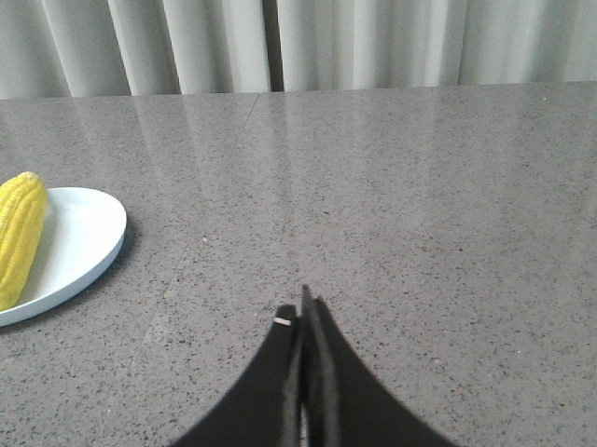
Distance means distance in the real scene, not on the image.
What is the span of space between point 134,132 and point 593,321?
1.873 ft

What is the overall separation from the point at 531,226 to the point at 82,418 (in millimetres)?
374

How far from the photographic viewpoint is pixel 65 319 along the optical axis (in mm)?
347

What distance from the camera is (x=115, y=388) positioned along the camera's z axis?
0.957 ft

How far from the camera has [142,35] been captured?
74.1cm

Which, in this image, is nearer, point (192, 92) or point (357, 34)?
point (357, 34)

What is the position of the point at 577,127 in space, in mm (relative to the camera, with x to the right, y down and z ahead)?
(346, -105, 568)

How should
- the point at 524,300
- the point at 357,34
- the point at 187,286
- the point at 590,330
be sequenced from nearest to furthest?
the point at 590,330
the point at 524,300
the point at 187,286
the point at 357,34

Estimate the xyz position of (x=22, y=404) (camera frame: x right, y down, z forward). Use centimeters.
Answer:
(-16.9, 11.9, 28.6)

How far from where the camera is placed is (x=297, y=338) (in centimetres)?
9.3

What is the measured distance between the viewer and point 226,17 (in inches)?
28.28

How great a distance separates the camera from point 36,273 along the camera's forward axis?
391 mm

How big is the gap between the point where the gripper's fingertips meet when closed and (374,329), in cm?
21.5

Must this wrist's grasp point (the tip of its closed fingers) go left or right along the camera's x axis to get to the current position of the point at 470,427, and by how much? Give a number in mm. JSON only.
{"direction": "right", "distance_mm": 94}

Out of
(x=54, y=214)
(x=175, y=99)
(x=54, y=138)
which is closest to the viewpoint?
(x=54, y=214)

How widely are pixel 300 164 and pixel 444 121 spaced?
21.6 centimetres

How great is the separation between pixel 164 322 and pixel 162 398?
0.064 m

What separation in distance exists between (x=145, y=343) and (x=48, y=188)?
0.294 metres

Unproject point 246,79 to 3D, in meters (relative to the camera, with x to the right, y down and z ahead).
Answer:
(-0.081, -0.220, 0.761)

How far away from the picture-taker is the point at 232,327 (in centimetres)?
32.9

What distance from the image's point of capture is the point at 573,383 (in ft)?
0.904

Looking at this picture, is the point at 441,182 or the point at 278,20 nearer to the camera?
the point at 441,182

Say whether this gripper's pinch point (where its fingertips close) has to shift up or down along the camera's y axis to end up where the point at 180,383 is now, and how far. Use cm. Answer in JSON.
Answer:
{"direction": "down", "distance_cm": 7.6}

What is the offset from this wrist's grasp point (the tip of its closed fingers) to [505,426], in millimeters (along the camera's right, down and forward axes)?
(112, 86, 139)

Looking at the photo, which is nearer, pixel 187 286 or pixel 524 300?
pixel 524 300

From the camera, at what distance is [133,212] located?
0.467 m

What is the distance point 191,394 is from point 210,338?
44mm
